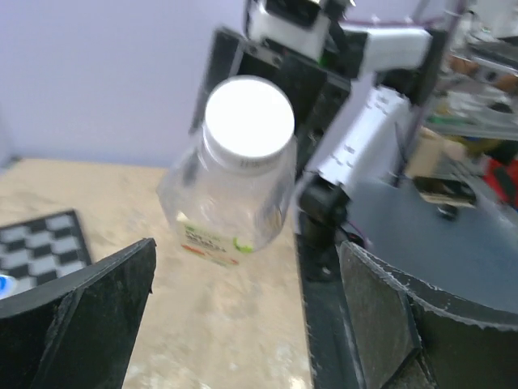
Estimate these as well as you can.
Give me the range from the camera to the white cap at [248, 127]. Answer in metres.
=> 0.135 metres.
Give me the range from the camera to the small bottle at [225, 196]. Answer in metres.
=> 0.166 metres.
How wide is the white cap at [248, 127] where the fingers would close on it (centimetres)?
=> 3.8 centimetres.
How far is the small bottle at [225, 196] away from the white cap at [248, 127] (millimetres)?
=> 45 millimetres.
